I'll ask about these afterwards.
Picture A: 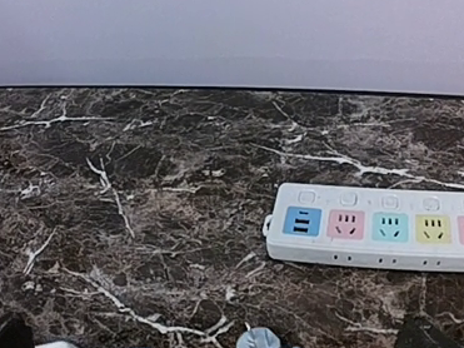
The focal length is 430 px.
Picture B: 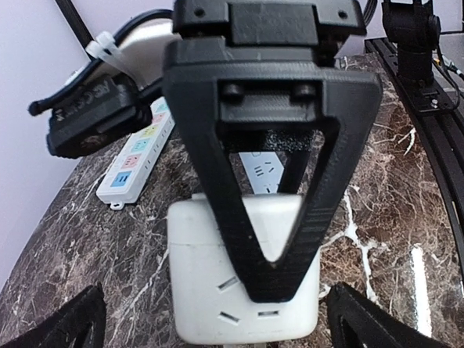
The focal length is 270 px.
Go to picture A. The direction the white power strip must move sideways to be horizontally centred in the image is left.
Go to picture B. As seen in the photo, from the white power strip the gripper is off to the right.
